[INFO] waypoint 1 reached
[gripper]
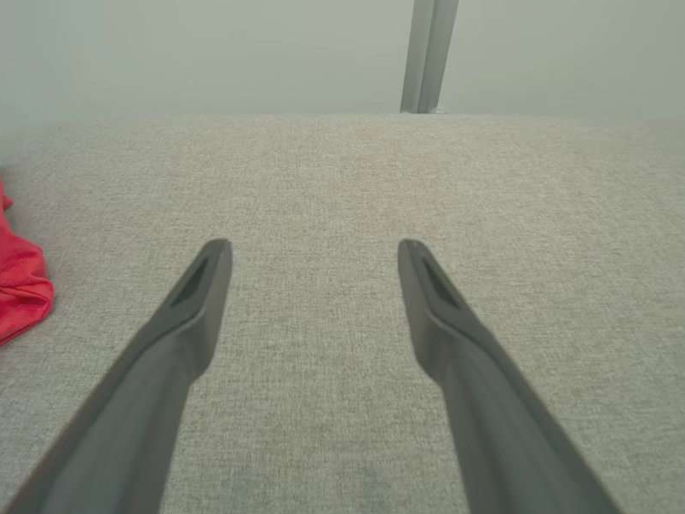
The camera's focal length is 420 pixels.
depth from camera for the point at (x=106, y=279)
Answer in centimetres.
22cm, roughly.

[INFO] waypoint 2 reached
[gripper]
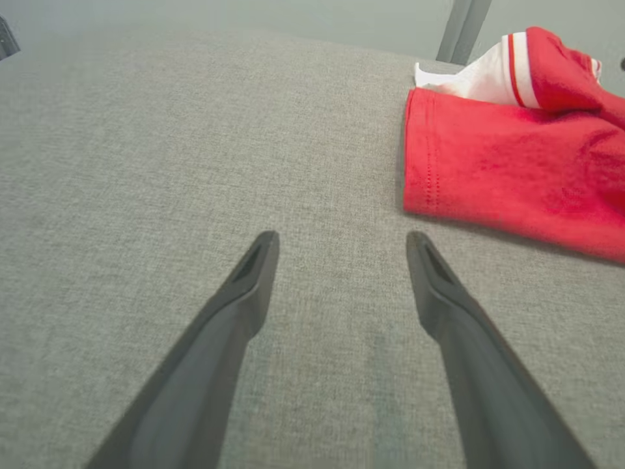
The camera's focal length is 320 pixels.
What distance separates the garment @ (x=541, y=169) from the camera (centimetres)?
It's roughly 17cm from the lens.

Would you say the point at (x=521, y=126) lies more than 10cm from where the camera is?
Yes.

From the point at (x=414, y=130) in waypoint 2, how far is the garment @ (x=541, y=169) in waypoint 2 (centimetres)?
Just about 8cm.

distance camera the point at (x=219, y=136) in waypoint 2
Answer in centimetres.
21cm, roughly.

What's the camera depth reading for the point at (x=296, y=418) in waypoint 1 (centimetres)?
The depth is 18cm.

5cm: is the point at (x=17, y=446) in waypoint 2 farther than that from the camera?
Yes.

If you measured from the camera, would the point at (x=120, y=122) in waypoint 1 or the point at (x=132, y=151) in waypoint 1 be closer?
The nearer one is the point at (x=132, y=151) in waypoint 1.

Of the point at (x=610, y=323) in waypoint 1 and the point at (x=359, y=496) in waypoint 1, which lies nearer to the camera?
the point at (x=359, y=496) in waypoint 1

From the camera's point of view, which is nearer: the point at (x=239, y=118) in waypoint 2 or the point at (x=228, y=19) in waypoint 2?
The point at (x=239, y=118) in waypoint 2, I think.

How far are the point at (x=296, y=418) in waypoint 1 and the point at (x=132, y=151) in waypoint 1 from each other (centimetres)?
They're about 28cm apart.

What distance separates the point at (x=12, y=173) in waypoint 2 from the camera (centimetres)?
Roughly 18cm.

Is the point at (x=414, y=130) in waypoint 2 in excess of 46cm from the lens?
No.

